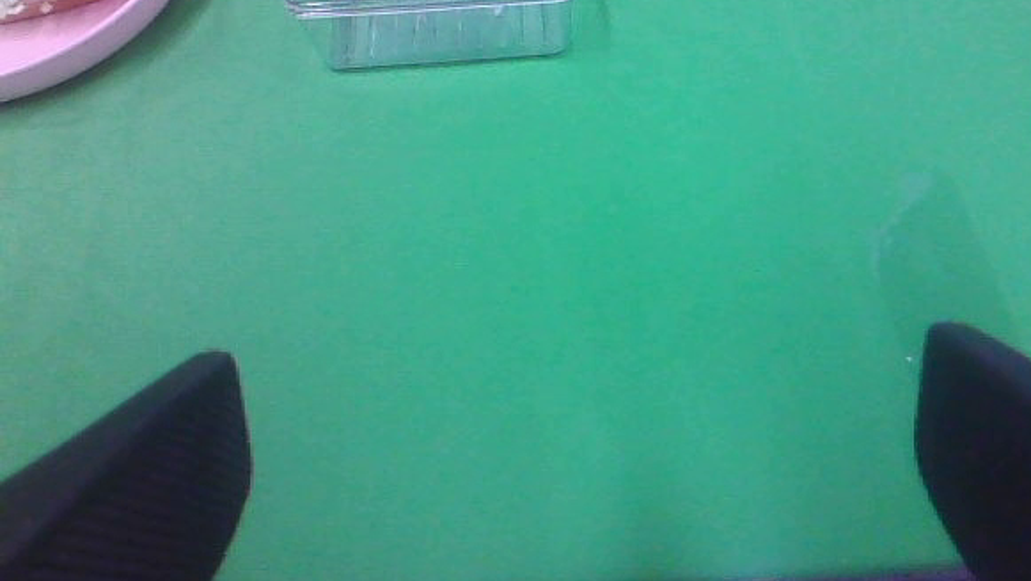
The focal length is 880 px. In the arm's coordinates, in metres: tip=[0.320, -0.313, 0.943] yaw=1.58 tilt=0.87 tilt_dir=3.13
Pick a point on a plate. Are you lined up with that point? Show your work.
Plate: pixel (54, 48)
Going straight down, the gripper lands at: (542, 564)
Error right in the image ≈ -0.241 m
Error up in the image ≈ 0.238 m
Image right, in the arm's axes = (cos(yaw), sin(yaw)) = (cos(1.58), sin(1.58)) = (-0.009, 1.000)
Image up, in the arm's axes = (-sin(yaw), cos(yaw)) = (-1.000, -0.009)
Move = error right · image right + error up · image up = -0.241 · (-0.009, 1.000) + 0.238 · (-1.000, -0.009) = (-0.236, -0.243) m
New position = tip + move = (0.320, -0.313) + (-0.236, -0.243) = (0.084, -0.556) m
Length of the move = √((-0.236)² + (-0.243)²) = 0.339 m
Lined up (within 0.02 m)? 0.339 ≥ 0.02, so no
